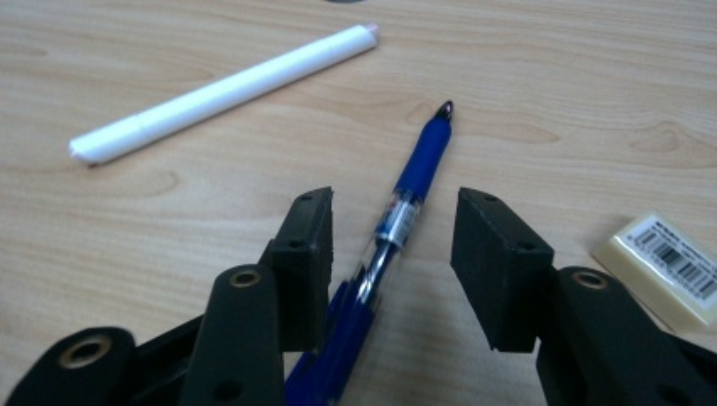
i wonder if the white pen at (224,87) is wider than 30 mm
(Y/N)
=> N
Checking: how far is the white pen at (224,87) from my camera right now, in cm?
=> 16.2 cm
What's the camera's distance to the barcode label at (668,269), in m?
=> 0.108 m
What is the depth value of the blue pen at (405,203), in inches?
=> 4.9 in
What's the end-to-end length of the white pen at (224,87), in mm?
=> 144 mm
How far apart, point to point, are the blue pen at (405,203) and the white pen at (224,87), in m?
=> 0.098 m
